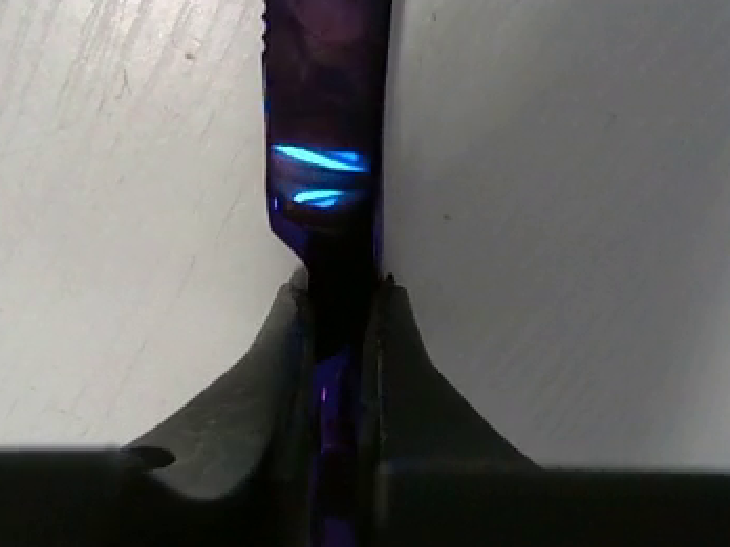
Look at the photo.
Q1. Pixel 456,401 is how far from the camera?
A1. 9.5 cm

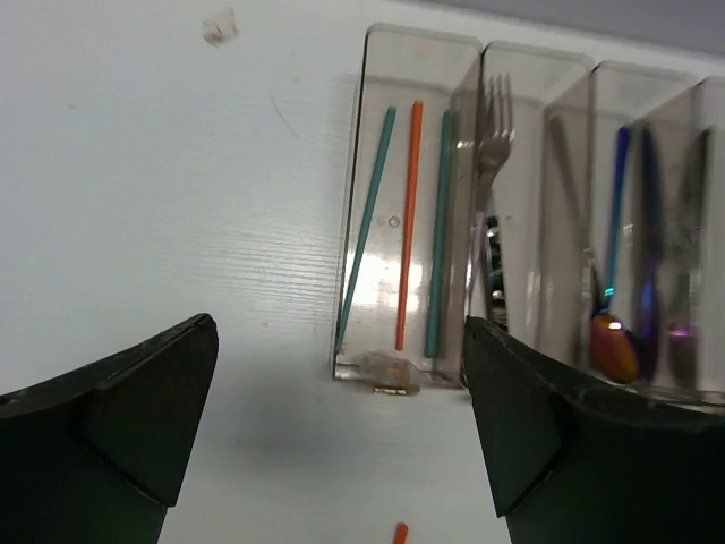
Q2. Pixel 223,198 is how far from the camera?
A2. 32.5 cm

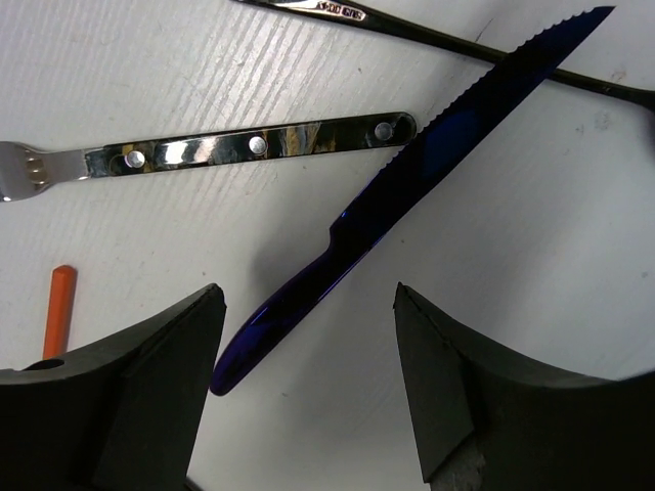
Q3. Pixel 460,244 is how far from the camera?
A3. 16.5 cm

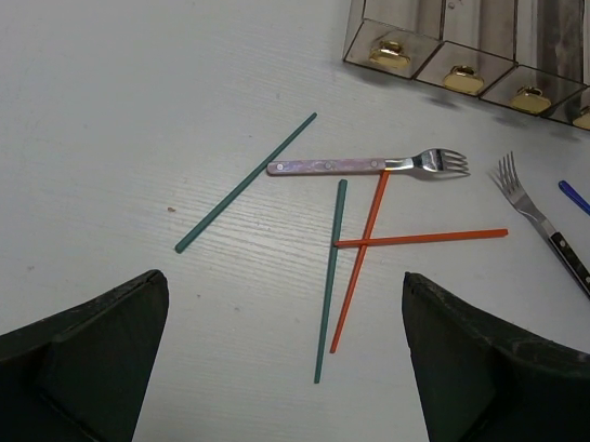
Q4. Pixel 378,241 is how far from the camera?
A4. 40.1 cm

